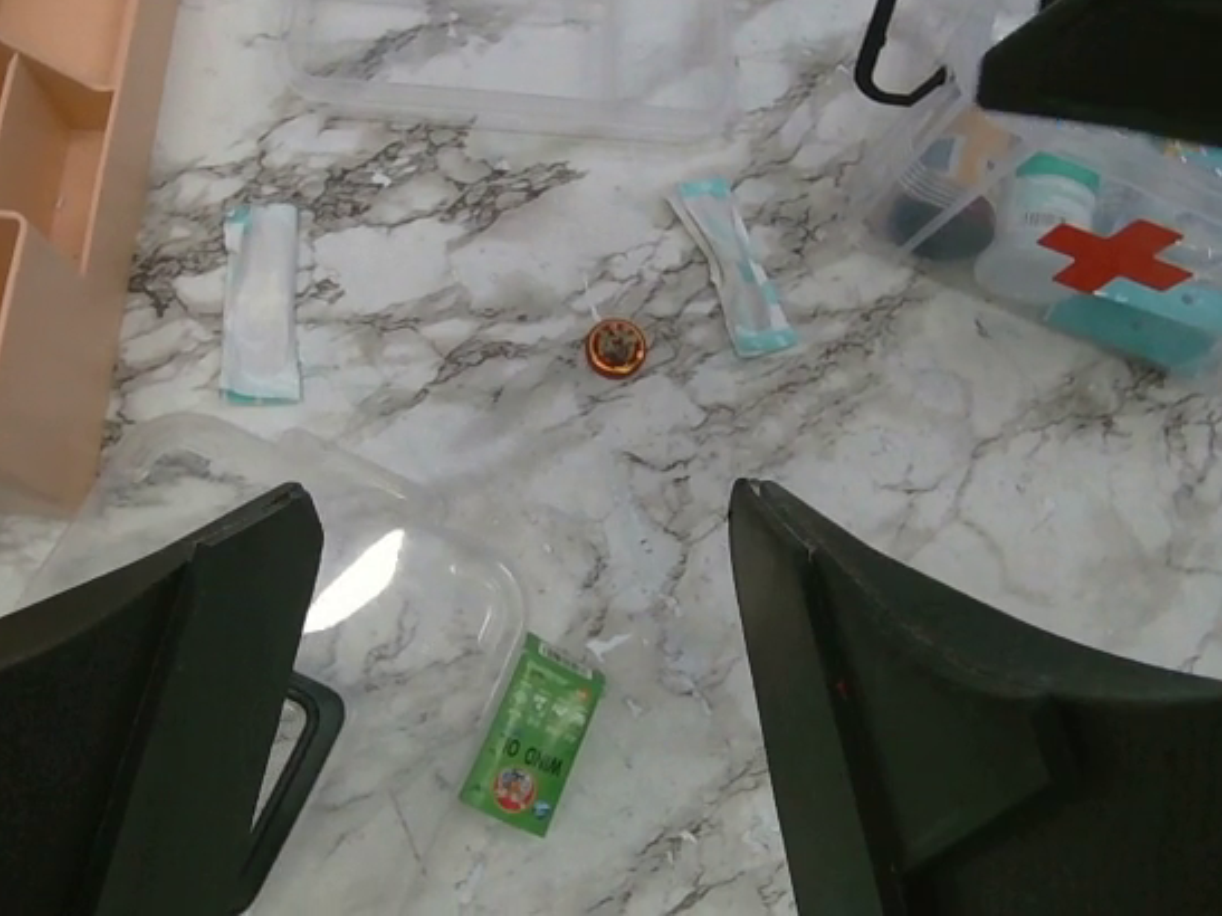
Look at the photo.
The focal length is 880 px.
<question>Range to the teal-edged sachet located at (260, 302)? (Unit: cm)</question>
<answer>36.2 centimeters</answer>
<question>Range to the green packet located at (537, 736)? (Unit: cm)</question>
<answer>31.2 centimeters</answer>
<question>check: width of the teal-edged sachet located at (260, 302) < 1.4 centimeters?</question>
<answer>No</answer>
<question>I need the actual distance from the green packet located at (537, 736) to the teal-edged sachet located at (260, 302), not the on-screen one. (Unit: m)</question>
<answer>0.204 meters</answer>
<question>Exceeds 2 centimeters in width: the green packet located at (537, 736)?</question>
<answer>Yes</answer>
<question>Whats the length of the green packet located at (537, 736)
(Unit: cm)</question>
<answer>6.1 centimeters</answer>
